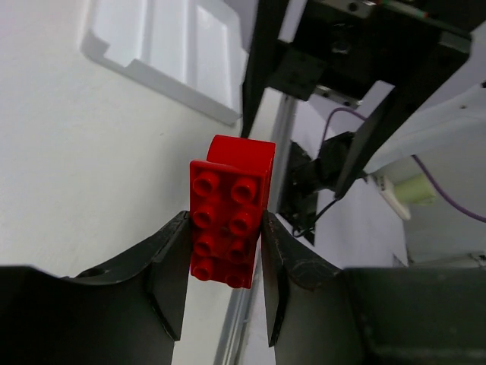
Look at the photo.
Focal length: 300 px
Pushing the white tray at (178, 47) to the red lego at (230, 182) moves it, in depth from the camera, closer
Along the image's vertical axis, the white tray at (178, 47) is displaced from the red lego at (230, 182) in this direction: up.
